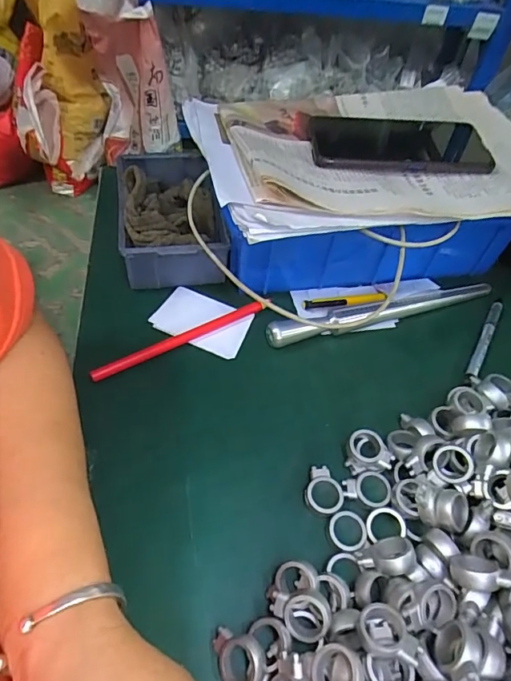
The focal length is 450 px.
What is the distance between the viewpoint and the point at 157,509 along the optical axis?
0.310 meters

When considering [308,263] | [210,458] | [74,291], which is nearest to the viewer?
[210,458]

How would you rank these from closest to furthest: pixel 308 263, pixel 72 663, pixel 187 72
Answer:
1. pixel 72 663
2. pixel 308 263
3. pixel 187 72

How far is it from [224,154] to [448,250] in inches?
8.86

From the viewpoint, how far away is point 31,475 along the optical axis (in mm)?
222

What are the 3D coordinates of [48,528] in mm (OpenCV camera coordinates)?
(-95, 86, 208)

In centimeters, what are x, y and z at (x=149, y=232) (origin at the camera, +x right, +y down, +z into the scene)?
(-9.1, -9.2, 38.7)

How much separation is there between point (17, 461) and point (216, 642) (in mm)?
153

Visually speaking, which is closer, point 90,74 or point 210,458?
point 210,458

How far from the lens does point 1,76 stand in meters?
1.946

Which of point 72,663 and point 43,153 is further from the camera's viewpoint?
point 43,153

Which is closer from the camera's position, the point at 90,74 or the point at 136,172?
the point at 136,172

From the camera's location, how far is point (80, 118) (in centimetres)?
181.9

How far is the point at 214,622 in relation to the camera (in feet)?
0.884

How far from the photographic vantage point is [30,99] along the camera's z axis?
166.3 centimetres

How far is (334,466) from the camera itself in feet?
1.095

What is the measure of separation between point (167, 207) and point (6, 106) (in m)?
1.921

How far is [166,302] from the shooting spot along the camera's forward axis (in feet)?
1.358

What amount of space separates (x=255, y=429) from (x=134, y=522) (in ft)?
0.353

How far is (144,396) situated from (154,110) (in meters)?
1.520

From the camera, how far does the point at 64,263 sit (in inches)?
62.19

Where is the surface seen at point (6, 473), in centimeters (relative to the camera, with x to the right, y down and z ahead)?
(-12.1, 6.4, 22.0)

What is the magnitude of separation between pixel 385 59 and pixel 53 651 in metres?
1.875
